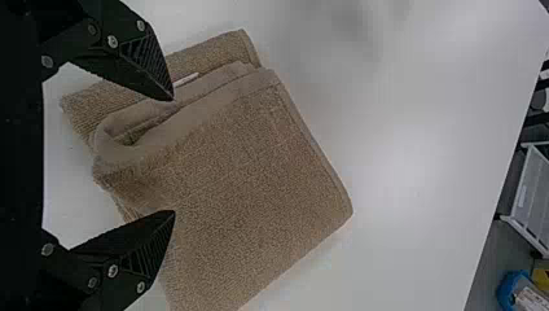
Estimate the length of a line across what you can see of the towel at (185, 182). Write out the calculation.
Real span ≈ 17.7 cm
Endpoints: (124, 218), (300, 116)
Span in the image = √((300 - 124)² + (218 - 116)²) = 203 px
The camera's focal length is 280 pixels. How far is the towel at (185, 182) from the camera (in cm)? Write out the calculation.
Depth = focal length · real span / span in the image = 280 · 17.7 / 203 = 24.4 cm
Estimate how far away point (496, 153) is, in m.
0.423
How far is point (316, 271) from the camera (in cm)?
28.6
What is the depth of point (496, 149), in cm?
42.4
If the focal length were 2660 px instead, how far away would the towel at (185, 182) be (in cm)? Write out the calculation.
Depth = focal length · real span / span in the image = 2660 · 17.7 / 203 = 231.9 cm
